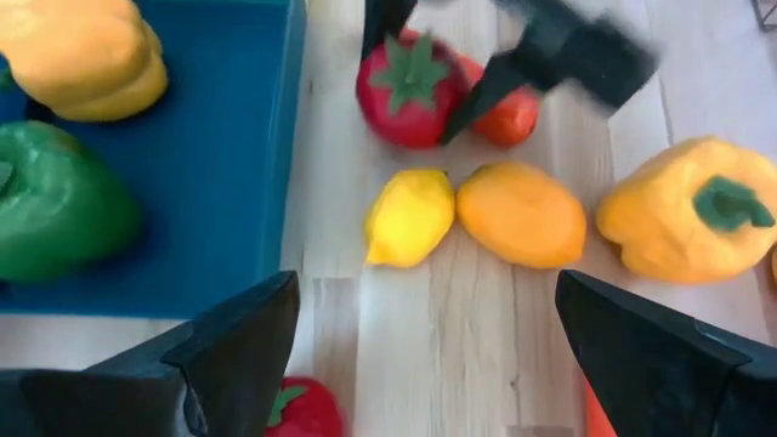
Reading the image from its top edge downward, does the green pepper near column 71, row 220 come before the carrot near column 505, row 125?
No

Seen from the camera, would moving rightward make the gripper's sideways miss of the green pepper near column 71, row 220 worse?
Yes

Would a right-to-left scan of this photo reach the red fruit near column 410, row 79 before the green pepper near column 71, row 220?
Yes

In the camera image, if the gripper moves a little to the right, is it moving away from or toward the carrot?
Toward

